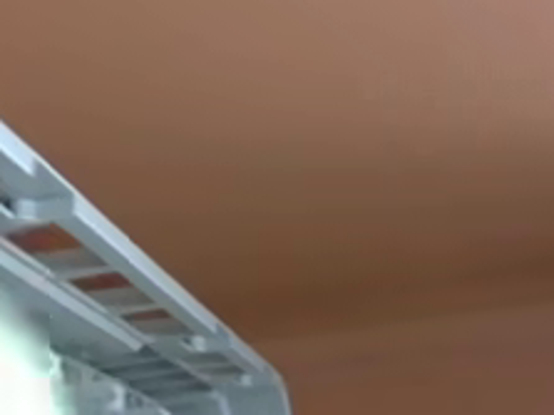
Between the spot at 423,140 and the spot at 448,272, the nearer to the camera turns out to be the spot at 423,140.
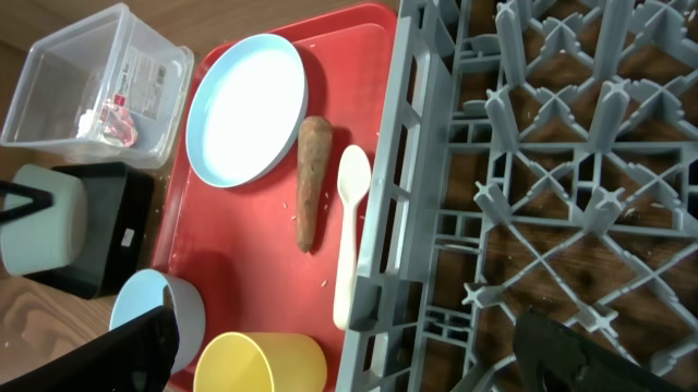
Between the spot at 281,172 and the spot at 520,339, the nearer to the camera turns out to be the spot at 520,339.
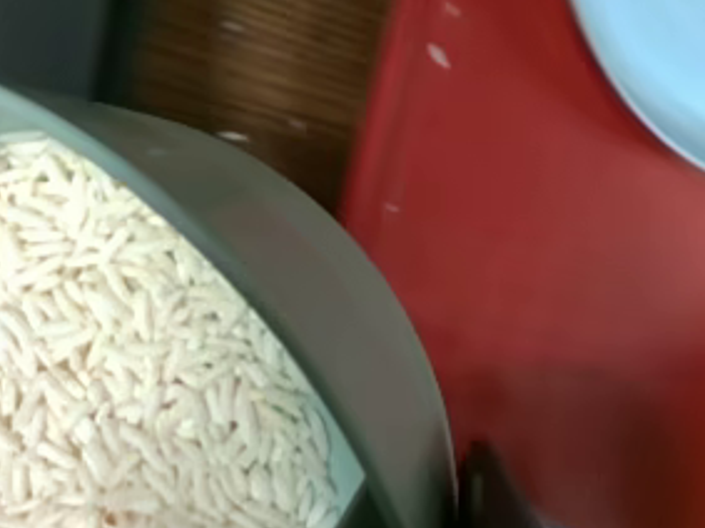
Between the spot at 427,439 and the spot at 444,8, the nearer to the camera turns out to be the spot at 427,439.
